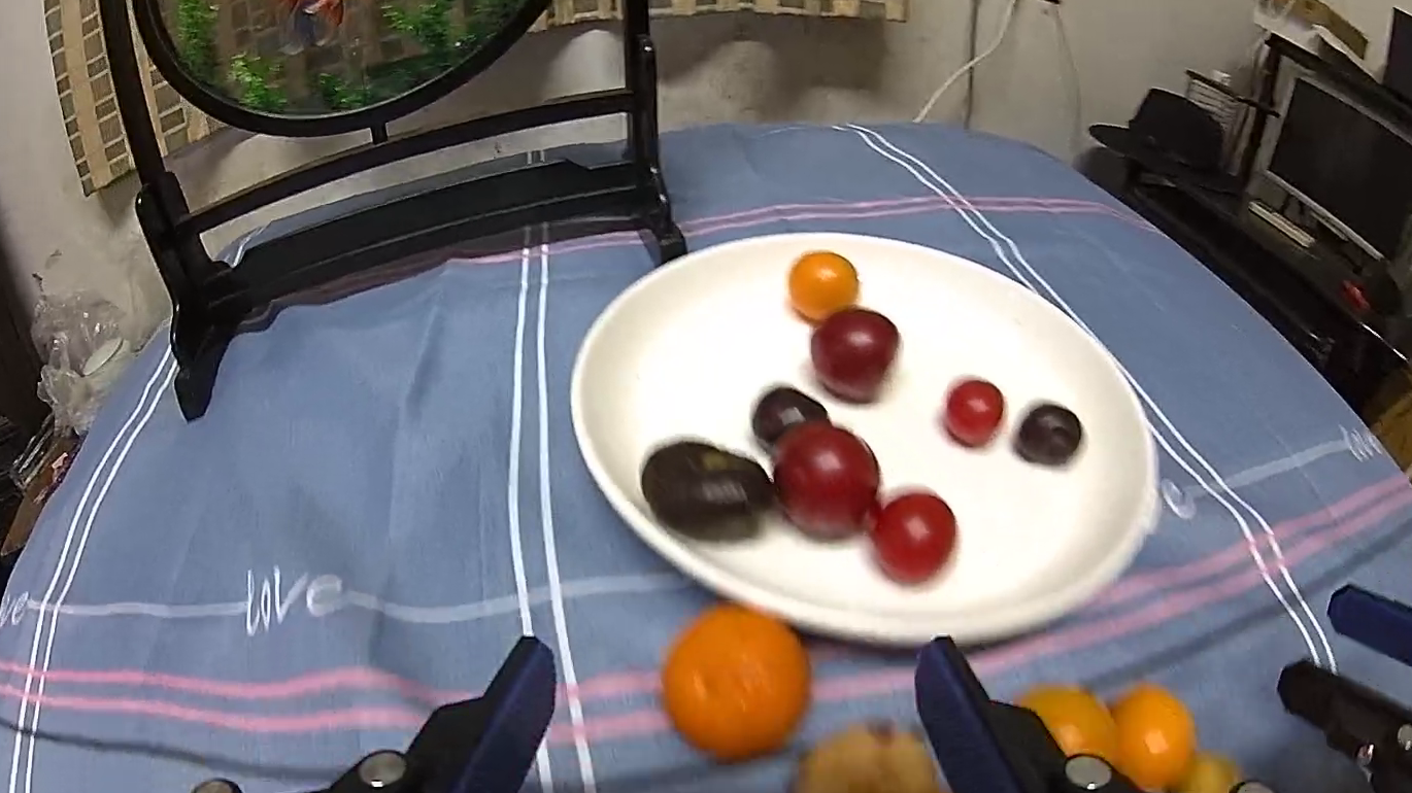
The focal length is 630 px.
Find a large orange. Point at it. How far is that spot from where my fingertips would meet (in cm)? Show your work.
Where the fingertips would meet: pixel (730, 644), depth ≈ 13.1 cm
Large orange: pixel (734, 682), depth ≈ 16.8 cm
Forward = object depth − fingertip depth = 16.8 − 13.1 = 3.7 cm
Right of the fingertips ≈ 0.1 cm
Down from the fingertips ≈ 2.1 cm
Total distance = √(forward² + right² + down²) = √(3.7² + 0.1² + 2.1²) = 4.3 cm
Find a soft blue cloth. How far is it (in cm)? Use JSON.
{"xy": [342, 466], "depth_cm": 26.3}
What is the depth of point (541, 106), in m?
0.334
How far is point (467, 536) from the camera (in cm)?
23.8
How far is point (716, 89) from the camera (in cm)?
91.6
